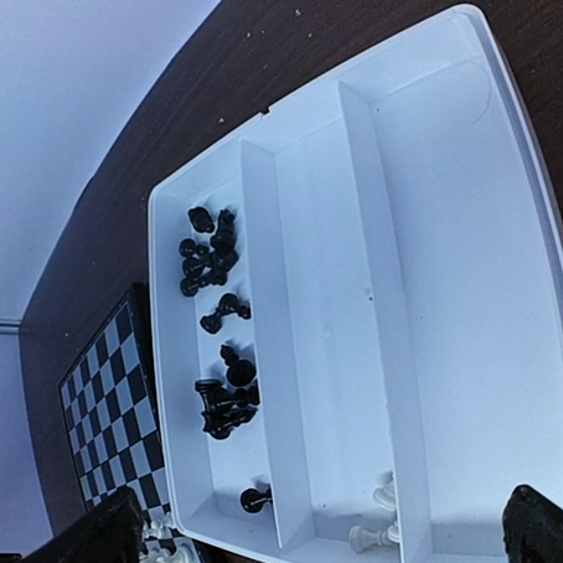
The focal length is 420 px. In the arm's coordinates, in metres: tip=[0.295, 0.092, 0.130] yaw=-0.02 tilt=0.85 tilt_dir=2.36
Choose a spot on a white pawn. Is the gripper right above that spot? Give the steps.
White pawn: pixel (363, 538)
Spot straight below the gripper: (482, 433)
Offset right in the image ≈ -0.062 m
Offset up in the image ≈ -0.064 m
Image right, in the arm's axes = (cos(yaw), sin(yaw)) = (cos(-0.02), sin(-0.02)) = (1.000, -0.020)
Image up, in the arm's axes = (-sin(yaw), cos(yaw)) = (0.020, 1.000)
Move = offset right * image right + offset up * image up = -0.062 * (1.000, -0.020) + (-0.064) * (0.020, 1.000) = (-0.063, -0.063) m
Target = tip + move = (0.295, 0.092) + (-0.063, -0.063) = (0.232, 0.029) m
Length of the move = sqrt((-0.063)^2 + (-0.063)^2) = 0.089 m
Lined up (within 0.02 m)? 0.089 >= 0.02, so no
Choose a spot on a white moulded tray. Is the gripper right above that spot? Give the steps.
White moulded tray: pixel (413, 334)
Spot straight below the gripper: (482, 433)
Offset right in the image ≈ -0.035 m
Offset up in the image ≈ 0.049 m
Image right, in the arm's axes = (cos(yaw), sin(yaw)) = (cos(-0.02), sin(-0.02)) = (1.000, -0.020)
Image up, in the arm's axes = (-sin(yaw), cos(yaw)) = (0.020, 1.000)
Move = offset right * image right + offset up * image up = -0.035 * (1.000, -0.020) + 0.049 * (0.020, 1.000) = (-0.034, 0.050) m
Target = tip + move = (0.295, 0.092) + (-0.034, 0.050) = (0.261, 0.142) m
Length of the move = sqrt((-0.034)^2 + 0.050^2) = 0.060 m
Lined up (within 0.02 m)? 0.060 >= 0.02, so no
